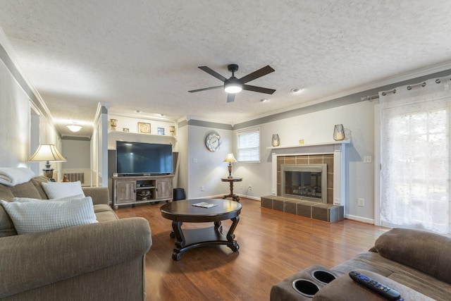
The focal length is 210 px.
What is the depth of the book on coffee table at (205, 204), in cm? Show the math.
Endpoints: (192, 205), (216, 205)
Real span ≈ 32.4 cm
Apparent span = 216 - 192 = 24 px
Distance = focal length × real span / apparent span = 210 × 32.4 / 24 = 283.5 cm
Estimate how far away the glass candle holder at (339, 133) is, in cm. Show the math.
Endpoints: (339, 123), (339, 140)
Real span ≈ 30.9 cm
Apparent span = 140 - 123 = 17 px
Distance = focal length × real span / apparent span = 210 × 30.9 / 17 = 381.7 cm
